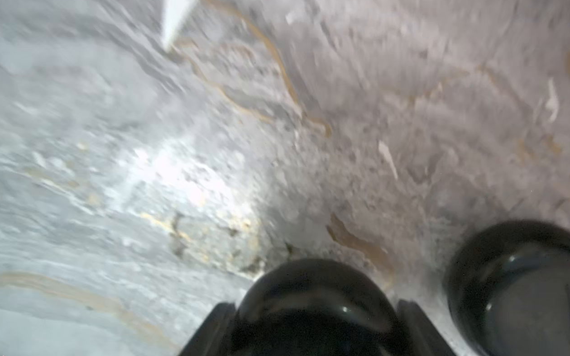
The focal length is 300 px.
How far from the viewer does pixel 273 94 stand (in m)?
0.102

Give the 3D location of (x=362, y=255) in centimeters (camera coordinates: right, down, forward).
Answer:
(3.0, 2.7, 11.5)

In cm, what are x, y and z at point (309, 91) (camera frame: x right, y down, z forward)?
(0.8, -2.7, 10.0)

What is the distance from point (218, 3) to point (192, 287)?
10.1 cm

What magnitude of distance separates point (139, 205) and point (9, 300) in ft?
0.250

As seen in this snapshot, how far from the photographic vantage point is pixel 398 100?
0.096 meters

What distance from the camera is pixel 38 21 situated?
108 mm

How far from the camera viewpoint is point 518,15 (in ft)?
0.268

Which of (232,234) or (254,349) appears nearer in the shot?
(254,349)

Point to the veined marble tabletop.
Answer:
[89,159]

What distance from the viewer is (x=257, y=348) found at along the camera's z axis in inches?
3.15

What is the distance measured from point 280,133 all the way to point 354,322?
0.059m

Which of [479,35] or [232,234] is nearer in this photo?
[479,35]

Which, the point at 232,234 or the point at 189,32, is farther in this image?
the point at 232,234

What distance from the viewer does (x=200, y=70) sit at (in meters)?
0.104

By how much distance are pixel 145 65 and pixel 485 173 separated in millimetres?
122

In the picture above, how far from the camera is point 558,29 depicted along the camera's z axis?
0.081 meters

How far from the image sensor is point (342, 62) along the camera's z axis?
95 mm
